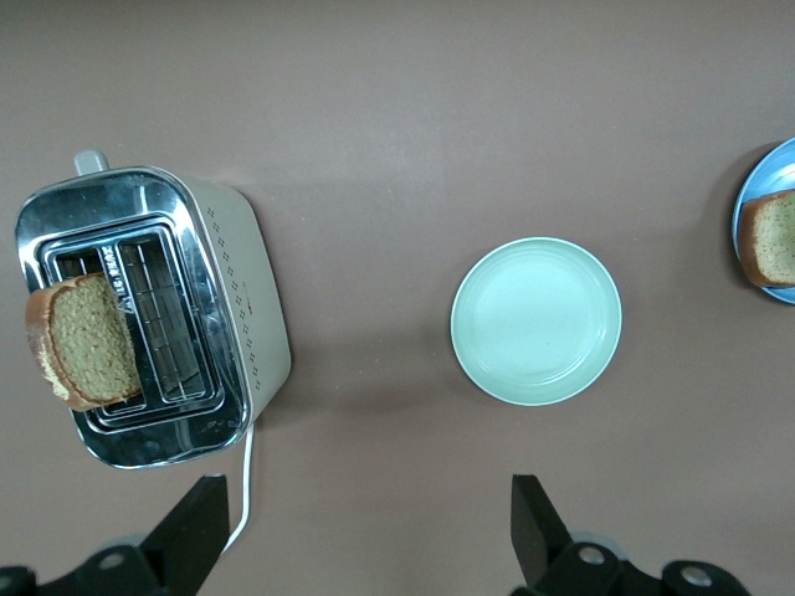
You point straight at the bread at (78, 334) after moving 0.24 m left and 0.02 m up.
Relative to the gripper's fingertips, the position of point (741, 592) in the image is lower.
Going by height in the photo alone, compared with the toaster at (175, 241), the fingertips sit lower.
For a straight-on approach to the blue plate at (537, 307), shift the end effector 0.17 m right and 0.02 m up.
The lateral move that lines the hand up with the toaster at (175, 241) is 0.17 m left.
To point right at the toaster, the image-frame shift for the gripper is up.
